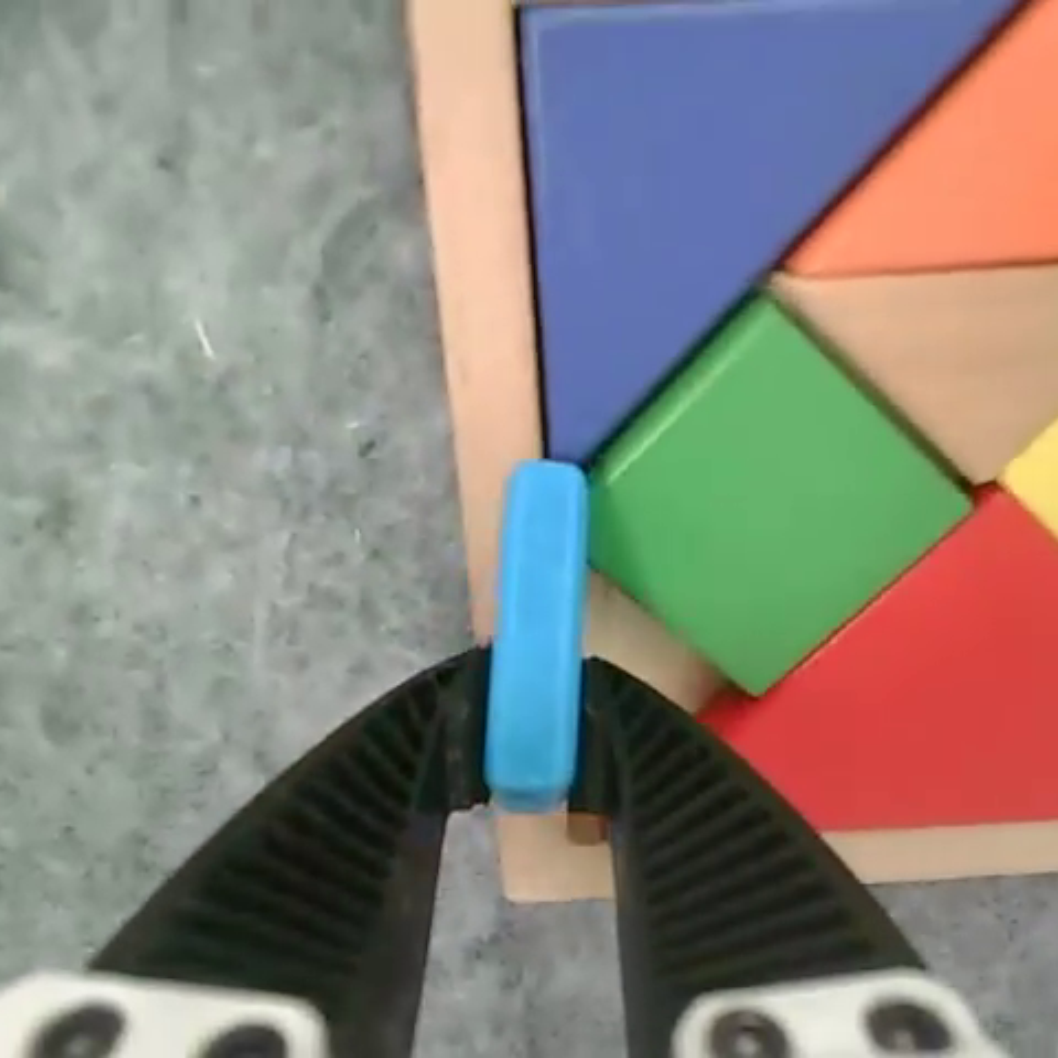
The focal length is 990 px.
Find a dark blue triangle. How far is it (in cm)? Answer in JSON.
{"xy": [717, 153], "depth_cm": 10.5}
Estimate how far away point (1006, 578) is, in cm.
12.4
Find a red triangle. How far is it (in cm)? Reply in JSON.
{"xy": [970, 717], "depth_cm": 13.2}
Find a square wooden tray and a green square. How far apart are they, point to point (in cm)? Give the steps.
Square wooden tray: pixel (459, 287), depth ≈ 10.9 cm
Green square: pixel (770, 494), depth ≈ 11.9 cm
Gap in the image plane ≈ 4.2 cm
Depth gap = 11.9 − 10.9 = 1.0 cm
Total distance = √(gap in the image plane² + depth gap²) = √(4.2² + 1.0²) = 4.3 cm
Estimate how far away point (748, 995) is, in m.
0.076
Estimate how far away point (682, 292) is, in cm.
11.0
